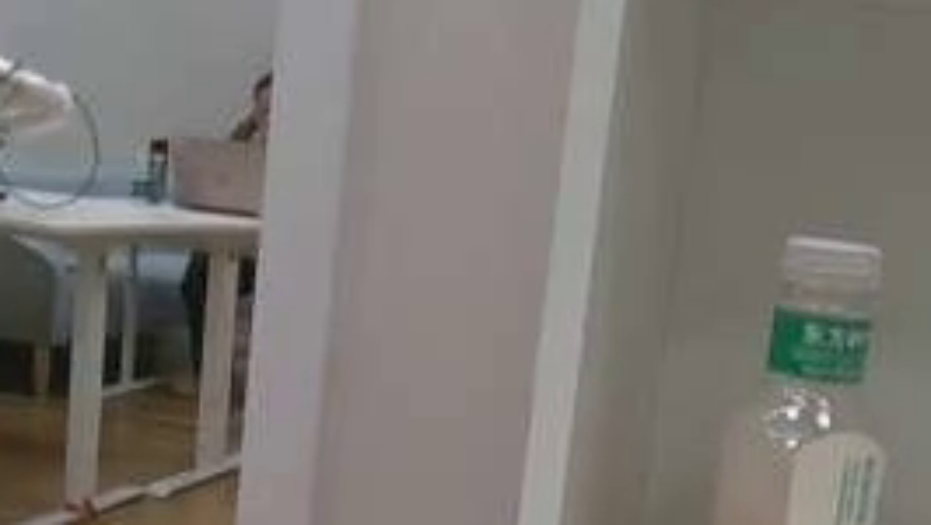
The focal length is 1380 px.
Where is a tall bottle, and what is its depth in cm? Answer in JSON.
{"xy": [803, 470], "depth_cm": 55.9}
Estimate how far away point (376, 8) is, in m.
0.84
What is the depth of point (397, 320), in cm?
86.8
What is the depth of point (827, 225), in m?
0.77
